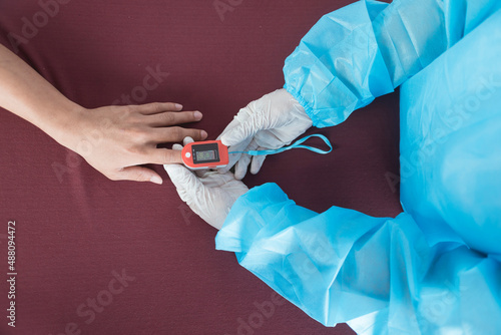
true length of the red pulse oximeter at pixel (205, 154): 5.9cm
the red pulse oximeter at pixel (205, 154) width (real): 3.6cm
